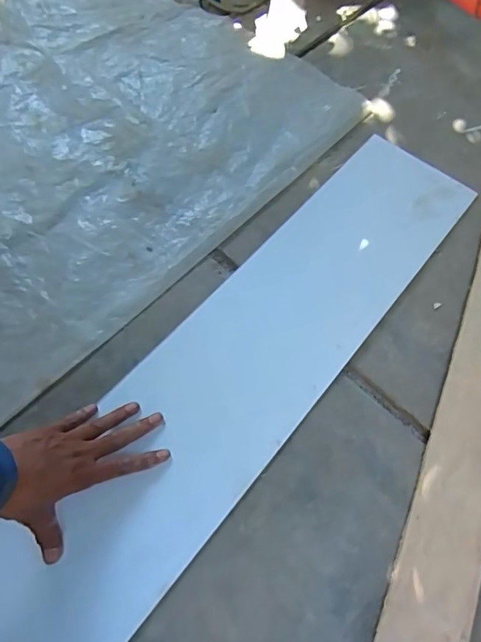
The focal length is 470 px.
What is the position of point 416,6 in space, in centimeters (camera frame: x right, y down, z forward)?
(36.6, -64.8, 89.8)

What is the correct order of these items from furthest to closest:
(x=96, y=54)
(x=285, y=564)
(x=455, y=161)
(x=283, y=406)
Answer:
(x=96, y=54) > (x=455, y=161) > (x=283, y=406) > (x=285, y=564)

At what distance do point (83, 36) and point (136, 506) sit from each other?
0.840 m

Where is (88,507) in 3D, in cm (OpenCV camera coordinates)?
(-15.3, 19.7, 54.6)

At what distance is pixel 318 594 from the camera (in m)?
0.492

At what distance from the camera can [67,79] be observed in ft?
2.805

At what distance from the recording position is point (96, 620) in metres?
0.507

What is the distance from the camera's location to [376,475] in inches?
21.19

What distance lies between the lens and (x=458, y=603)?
46.7 centimetres

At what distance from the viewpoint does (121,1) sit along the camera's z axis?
3.237ft

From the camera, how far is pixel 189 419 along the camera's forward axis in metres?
0.592

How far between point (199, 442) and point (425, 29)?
2.932 ft

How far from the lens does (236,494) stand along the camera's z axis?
545mm

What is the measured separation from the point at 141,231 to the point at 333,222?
28.4 centimetres

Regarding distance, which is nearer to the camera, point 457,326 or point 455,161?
point 457,326

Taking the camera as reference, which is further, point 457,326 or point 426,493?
point 457,326

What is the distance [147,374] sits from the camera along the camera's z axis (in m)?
0.624

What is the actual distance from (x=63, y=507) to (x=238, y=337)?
0.882 feet

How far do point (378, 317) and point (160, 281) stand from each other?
1.011 ft

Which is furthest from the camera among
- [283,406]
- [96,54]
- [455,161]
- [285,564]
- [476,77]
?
[96,54]

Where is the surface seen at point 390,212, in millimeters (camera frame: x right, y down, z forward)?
(236, -169, 695)

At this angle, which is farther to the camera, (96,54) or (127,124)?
(96,54)

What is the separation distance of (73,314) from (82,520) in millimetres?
258
